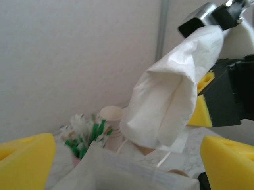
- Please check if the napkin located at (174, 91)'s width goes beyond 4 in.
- no
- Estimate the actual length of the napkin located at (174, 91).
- 4.7 in
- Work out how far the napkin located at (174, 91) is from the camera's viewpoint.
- 5.0 in
